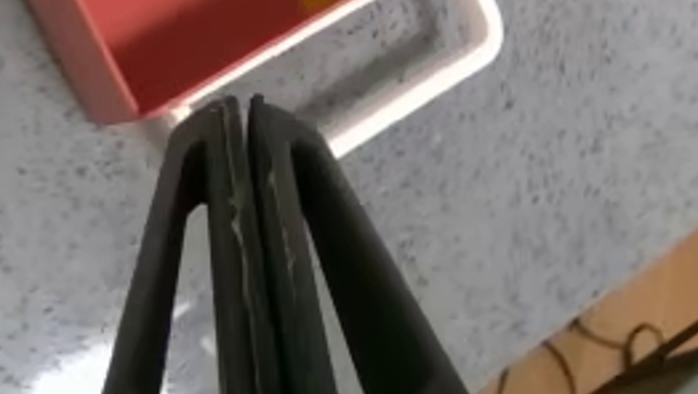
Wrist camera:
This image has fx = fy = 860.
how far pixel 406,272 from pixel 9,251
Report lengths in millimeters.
175
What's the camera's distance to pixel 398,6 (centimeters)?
40
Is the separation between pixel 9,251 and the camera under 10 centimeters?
nope
